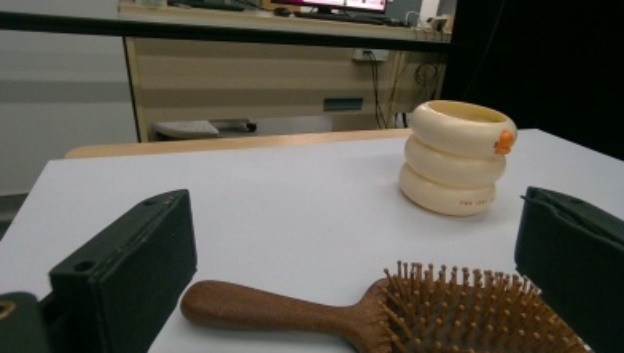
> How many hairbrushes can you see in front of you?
I can see one hairbrush.
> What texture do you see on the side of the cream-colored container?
Rounded, stacked ring-like ridges
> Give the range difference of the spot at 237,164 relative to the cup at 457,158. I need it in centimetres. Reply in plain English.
The range offset of the spot at 237,164 beyond the cup at 457,158 is 9.3 cm.
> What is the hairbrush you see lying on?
A white table surface
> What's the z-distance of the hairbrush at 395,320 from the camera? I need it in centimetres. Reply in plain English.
The hairbrush at 395,320 has a depth from the camera of 19.1 cm.
